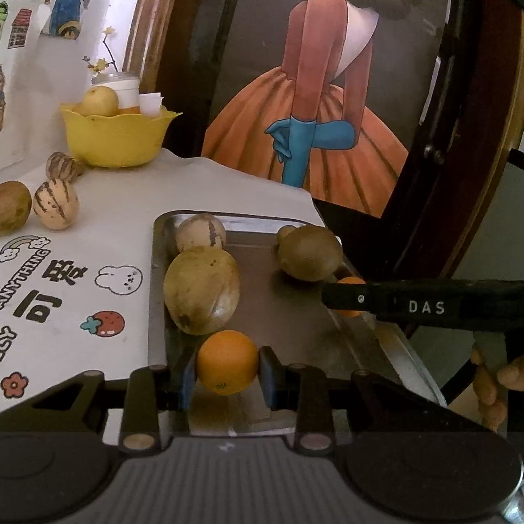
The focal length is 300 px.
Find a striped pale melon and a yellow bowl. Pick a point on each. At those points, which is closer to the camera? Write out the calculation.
Striped pale melon: at (201, 233), depth ≈ 26.5 cm
Yellow bowl: at (115, 134), depth ≈ 38.5 cm
Comparison: 26.5 < 38.5
Closer to the camera: striped pale melon
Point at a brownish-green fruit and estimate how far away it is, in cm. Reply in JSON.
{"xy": [310, 252], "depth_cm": 26.6}
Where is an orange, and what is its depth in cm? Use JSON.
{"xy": [227, 361], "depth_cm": 13.5}
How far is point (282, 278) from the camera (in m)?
0.291
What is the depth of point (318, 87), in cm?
65.3
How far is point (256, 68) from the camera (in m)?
0.636
